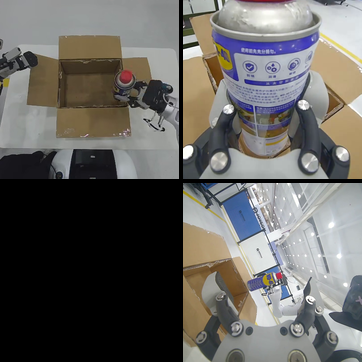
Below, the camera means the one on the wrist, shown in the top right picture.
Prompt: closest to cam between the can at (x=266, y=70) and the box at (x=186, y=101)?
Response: Closer: the can

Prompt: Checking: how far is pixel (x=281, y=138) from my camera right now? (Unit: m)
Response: Around 0.119 metres.

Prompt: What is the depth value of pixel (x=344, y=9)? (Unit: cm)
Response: Maybe 307.4 centimetres.

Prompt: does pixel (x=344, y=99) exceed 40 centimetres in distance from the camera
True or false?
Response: false

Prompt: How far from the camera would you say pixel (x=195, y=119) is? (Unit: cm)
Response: About 21.5 centimetres.

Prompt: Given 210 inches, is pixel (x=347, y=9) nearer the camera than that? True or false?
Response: true

